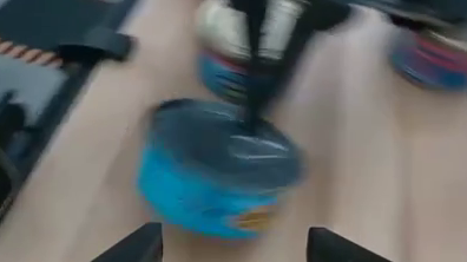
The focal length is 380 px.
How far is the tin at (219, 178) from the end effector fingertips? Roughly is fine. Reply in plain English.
The distance from the fingertips to the tin at (219, 178) is 0.07 metres.

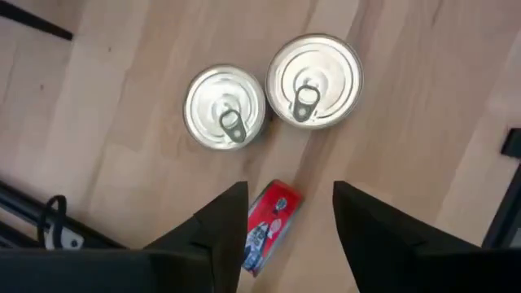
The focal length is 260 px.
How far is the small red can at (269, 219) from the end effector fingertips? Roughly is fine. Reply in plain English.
The distance from the fingertips to the small red can at (269, 219) is 0.10 metres.

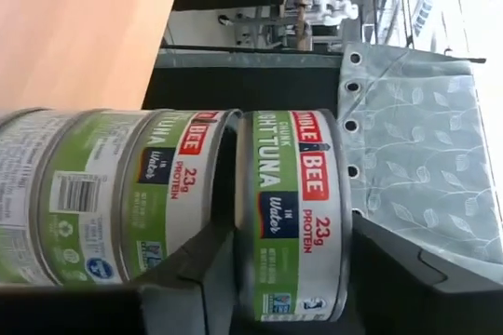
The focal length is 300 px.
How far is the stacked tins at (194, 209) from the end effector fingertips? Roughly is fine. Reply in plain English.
The distance from the fingertips to the stacked tins at (194, 209) is 0.04 metres.

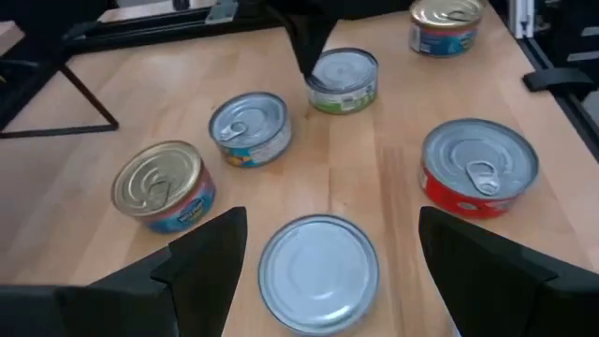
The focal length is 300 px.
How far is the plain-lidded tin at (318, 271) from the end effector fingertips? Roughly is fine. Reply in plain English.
The distance from the fingertips to the plain-lidded tin at (318, 271) is 0.11 metres.

